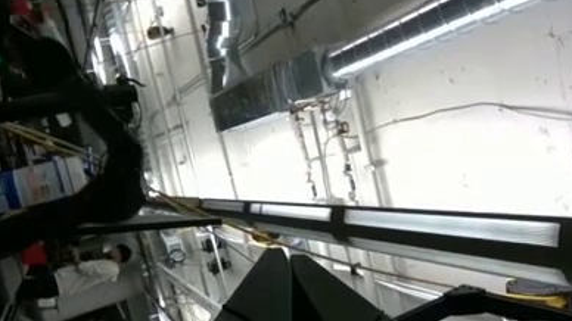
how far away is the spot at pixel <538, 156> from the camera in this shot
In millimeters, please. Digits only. 2098
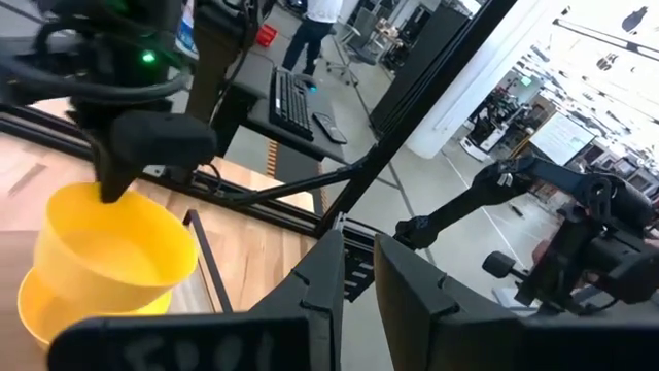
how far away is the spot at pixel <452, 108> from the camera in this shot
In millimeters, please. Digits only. 4175
